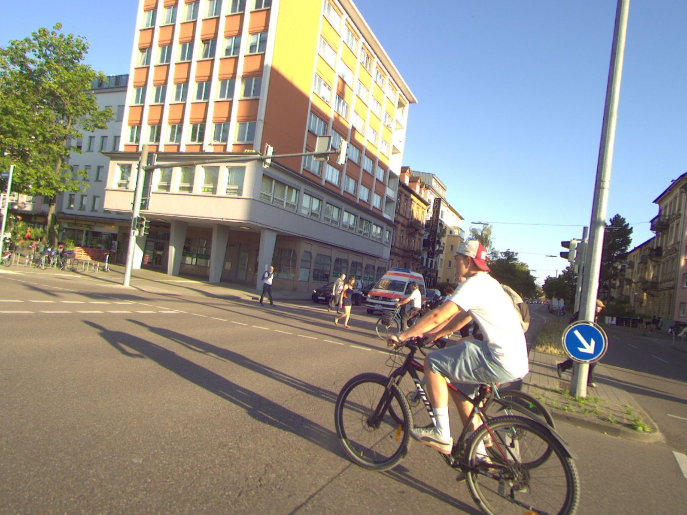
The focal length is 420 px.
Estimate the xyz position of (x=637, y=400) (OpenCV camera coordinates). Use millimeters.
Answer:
(5610, 2620, 7824)

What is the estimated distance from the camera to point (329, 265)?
36.9 m

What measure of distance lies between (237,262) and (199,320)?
80.9ft

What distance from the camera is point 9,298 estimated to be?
10401 millimetres

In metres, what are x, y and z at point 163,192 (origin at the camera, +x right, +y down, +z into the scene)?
(-12.33, -4.31, 29.69)

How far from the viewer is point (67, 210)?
45.5m

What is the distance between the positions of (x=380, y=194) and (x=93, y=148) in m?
29.7

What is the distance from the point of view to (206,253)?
37660 millimetres

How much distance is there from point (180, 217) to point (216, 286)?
5492 mm

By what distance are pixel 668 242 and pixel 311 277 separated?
43.6 meters

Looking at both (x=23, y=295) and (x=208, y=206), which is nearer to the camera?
(x=23, y=295)

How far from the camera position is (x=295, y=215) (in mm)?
30587

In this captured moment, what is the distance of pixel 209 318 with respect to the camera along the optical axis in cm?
1152

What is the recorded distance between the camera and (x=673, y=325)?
1493 inches

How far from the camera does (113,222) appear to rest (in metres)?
41.6

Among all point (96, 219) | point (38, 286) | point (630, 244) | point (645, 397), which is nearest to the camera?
point (645, 397)

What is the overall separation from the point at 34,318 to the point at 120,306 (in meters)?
3.52

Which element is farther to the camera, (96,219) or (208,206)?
(96,219)

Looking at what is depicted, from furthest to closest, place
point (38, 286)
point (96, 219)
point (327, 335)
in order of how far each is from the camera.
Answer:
point (96, 219)
point (38, 286)
point (327, 335)

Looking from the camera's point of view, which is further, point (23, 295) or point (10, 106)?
point (10, 106)

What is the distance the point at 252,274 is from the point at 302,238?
5.24 meters

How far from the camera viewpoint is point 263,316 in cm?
1395

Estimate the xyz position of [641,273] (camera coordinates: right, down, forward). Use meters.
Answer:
(45.21, 2.27, 62.74)
